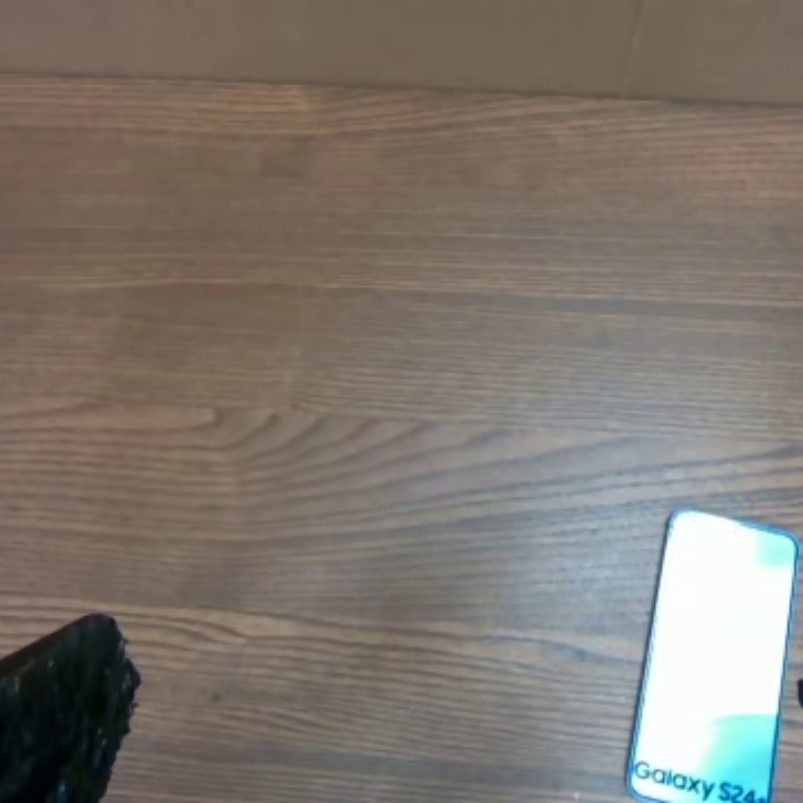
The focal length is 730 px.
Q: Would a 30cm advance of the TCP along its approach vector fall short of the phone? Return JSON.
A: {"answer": false}
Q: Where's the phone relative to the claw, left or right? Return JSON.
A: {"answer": "right"}
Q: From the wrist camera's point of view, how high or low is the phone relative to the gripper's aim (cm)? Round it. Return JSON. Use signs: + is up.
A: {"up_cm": -24}
